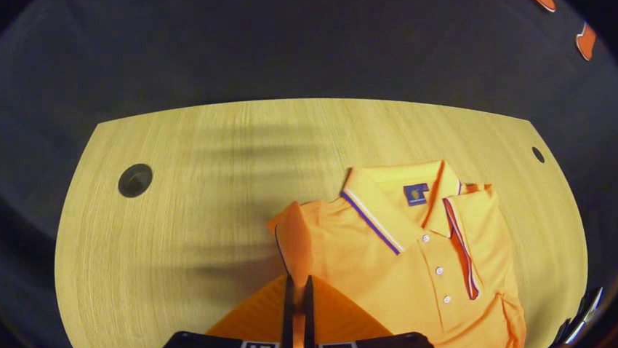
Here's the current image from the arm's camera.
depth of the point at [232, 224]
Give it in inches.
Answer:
It's about 9.9in away.
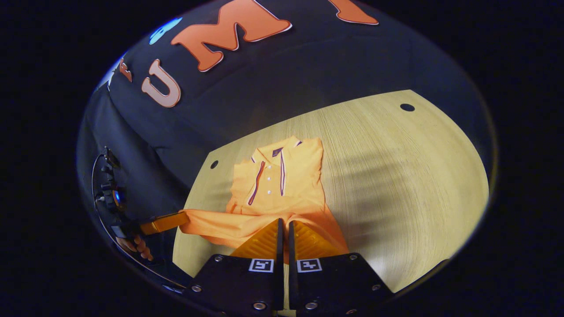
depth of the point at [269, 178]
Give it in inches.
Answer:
It's about 13.5in away.
